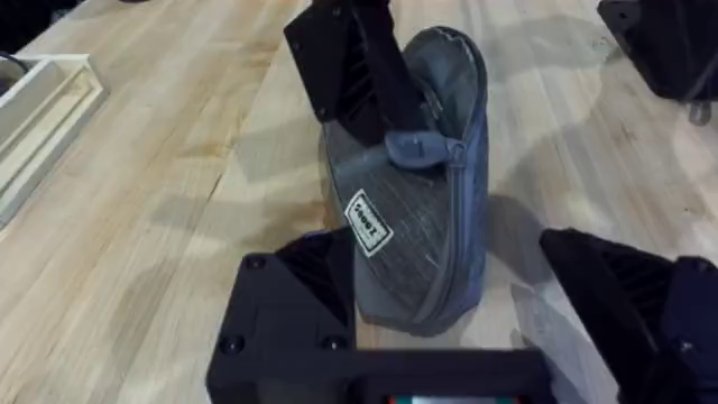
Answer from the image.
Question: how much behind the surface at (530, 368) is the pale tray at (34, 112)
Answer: From the camera, the pale tray at (34, 112) is more distant than the surface at (530, 368) by 25.6 centimeters.

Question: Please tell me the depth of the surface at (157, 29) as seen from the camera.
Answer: The camera is separated from the surface at (157, 29) by 51.4 centimeters.

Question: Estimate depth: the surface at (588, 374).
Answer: The distance from the camera to the surface at (588, 374) is 21.5 centimeters.

